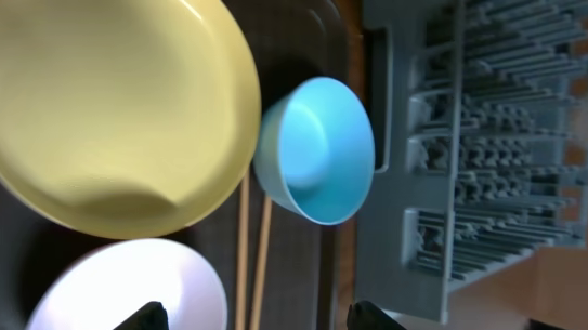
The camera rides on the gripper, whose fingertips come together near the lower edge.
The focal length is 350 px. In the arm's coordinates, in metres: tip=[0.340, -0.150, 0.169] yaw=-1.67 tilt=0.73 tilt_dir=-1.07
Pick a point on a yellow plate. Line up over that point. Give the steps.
Yellow plate: pixel (107, 92)
Going straight down, the gripper lands at: (106, 232)
Gap right in the picture ≈ 0.006 m
Gap up in the picture ≈ 0.090 m
Picture right, in the arm's axes = (cos(yaw), sin(yaw)) = (cos(-1.67), sin(-1.67)) = (-0.099, -0.995)
Picture up, in the arm's axes = (-sin(yaw), cos(yaw)) = (0.995, -0.099)
Move = gap right × picture right + gap up × picture up = 0.006 × (-0.099, -0.995) + 0.090 × (0.995, -0.099) = (0.089, -0.015) m
Target = tip + move = (0.340, -0.150) + (0.089, -0.015) = (0.429, -0.165) m
Distance to move = √(0.089² + (-0.015)²) = 0.090 m
Lined up already (within 0.02 m)? 0.090 ≥ 0.02, so no
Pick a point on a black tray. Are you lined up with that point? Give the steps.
Black tray: pixel (13, 249)
Going straight down, the gripper lands at: (106, 232)
Gap right in the picture ≈ -0.049 m
Gap up in the picture ≈ -0.009 m
Picture right, in the arm's axes = (cos(yaw), sin(yaw)) = (cos(-1.67), sin(-1.67)) = (-0.099, -0.995)
Picture up, in the arm's axes = (-sin(yaw), cos(yaw)) = (0.995, -0.099)
Move = gap right × picture right + gap up × picture up = -0.049 × (-0.099, -0.995) + (-0.009) × (0.995, -0.099) = (-0.004, 0.050) m
Target = tip + move = (0.340, -0.150) + (-0.004, 0.050) = (0.336, -0.100) m
Distance to move = √((-0.004)² + 0.050²) = 0.050 m
Lined up (within 0.02 m)? 0.050 ≥ 0.02, so no
